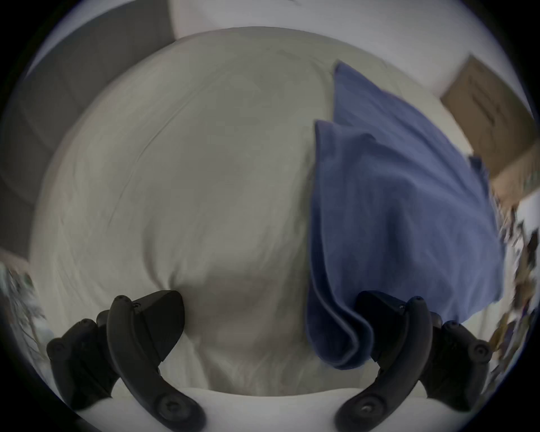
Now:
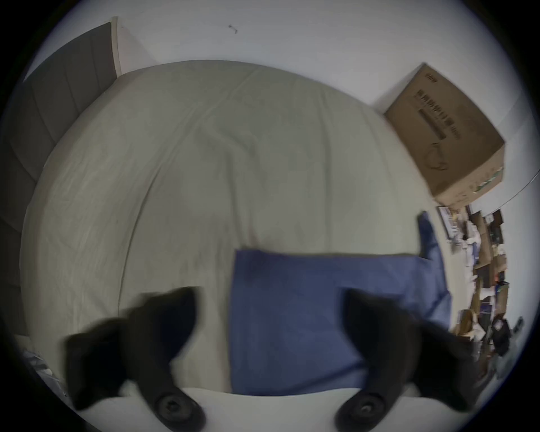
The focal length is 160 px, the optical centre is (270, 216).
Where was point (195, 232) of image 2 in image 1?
[279, 77]
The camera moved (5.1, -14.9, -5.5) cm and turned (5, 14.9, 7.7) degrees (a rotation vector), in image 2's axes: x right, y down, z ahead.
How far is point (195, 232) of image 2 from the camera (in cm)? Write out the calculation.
Same point in image 1: (279, 77)
Lens distortion: too large to triangulate
Estimated depth ≈ 18.5 cm
